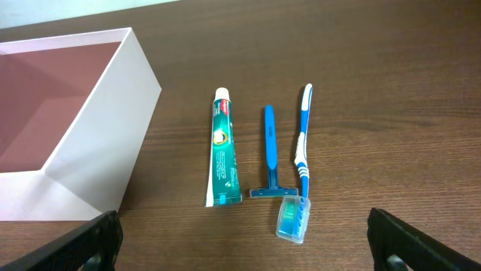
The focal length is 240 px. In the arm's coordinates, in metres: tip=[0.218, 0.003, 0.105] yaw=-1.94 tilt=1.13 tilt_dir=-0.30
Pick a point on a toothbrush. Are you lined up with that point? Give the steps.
Toothbrush: at (301, 155)
Spot straight below the gripper: below the picture
Offset right in the picture ~ 0.047 m
Offset up in the picture ~ 0.104 m
Picture right, in the arm's axes = (cos(yaw), sin(yaw)) = (cos(-1.94), sin(-1.94)) = (-0.361, -0.933)
Picture up, in the arm's axes = (-sin(yaw), cos(yaw)) = (0.933, -0.361)
Move = offset right * picture right + offset up * picture up = 0.047 * (-0.361, -0.933) + 0.104 * (0.933, -0.361) = (0.080, -0.081) m
Target = tip + move = (0.218, 0.003) + (0.080, -0.081) = (0.298, -0.078) m
Distance to move = sqrt(0.080**2 + (-0.081)**2) = 0.114 m
Lined up (within 0.02 m)? 0.114 >= 0.02, so no
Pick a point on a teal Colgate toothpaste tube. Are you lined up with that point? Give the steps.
Teal Colgate toothpaste tube: at (224, 194)
Spot straight below the gripper: below the picture
Offset right in the picture ~ -0.028 m
Offset up in the picture ~ 0.066 m
Picture right, in the arm's axes = (cos(yaw), sin(yaw)) = (cos(-1.94), sin(-1.94)) = (-0.361, -0.933)
Picture up, in the arm's axes = (-sin(yaw), cos(yaw)) = (0.933, -0.361)
Move = offset right * picture right + offset up * picture up = -0.028 * (-0.361, -0.933) + 0.066 * (0.933, -0.361) = (0.072, 0.002) m
Target = tip + move = (0.218, 0.003) + (0.072, 0.002) = (0.290, 0.005) m
Distance to move = sqrt(0.072**2 + 0.002**2) = 0.072 m
Lined up (within 0.02 m)? 0.072 >= 0.02, so no
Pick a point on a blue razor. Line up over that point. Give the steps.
Blue razor: at (273, 191)
Spot straight below the gripper: below the picture
Offset right in the picture ~ 0.017 m
Offset up in the picture ~ 0.070 m
Picture right, in the arm's axes = (cos(yaw), sin(yaw)) = (cos(-1.94), sin(-1.94)) = (-0.361, -0.933)
Picture up, in the arm's axes = (-sin(yaw), cos(yaw)) = (0.933, -0.361)
Move = offset right * picture right + offset up * picture up = 0.017 * (-0.361, -0.933) + 0.070 * (0.933, -0.361) = (0.059, -0.041) m
Target = tip + move = (0.218, 0.003) + (0.059, -0.041) = (0.277, -0.038) m
Distance to move = sqrt(0.059**2 + (-0.041)**2) = 0.072 m
Lined up before moving (within 0.02 m)? 0.072 >= 0.02, so no
